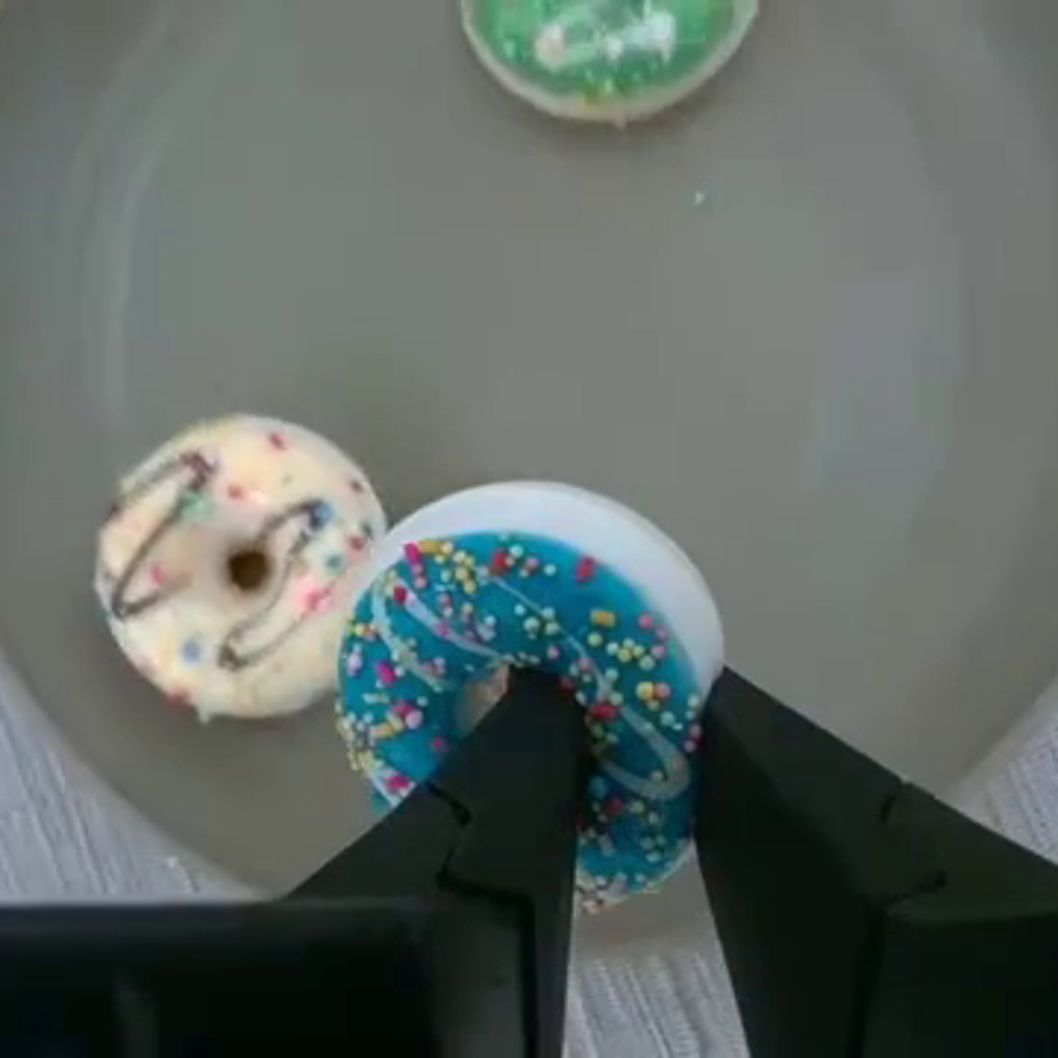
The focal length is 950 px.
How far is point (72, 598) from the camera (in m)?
0.160
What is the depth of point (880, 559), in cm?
15.1
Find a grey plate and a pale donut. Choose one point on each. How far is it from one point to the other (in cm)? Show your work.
Grey plate: at (792, 312), depth ≈ 15.5 cm
Pale donut: at (245, 524), depth ≈ 15.4 cm
Gap across the image ≈ 9.5 cm
Depth gap = 15.5 − 15.4 = 0.1 cm
Distance = √(gap across the image² + depth gap²) = √(9.5² + 0.1²) = 9.5 cm
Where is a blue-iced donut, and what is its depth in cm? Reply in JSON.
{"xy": [524, 574], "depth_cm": 9.4}
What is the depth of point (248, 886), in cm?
14.6
